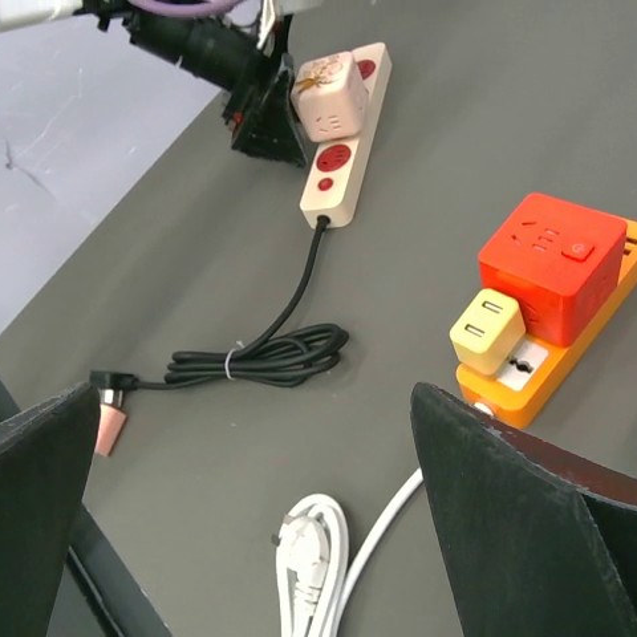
Operator: In a horizontally flipped print of this photo, which half, right or left, should you tell a friend to check for the orange power strip?
Robot: left
Operator: If the orange power strip were shoved to the right across the picture, would it head toward the middle or the edge?
Robot: the edge
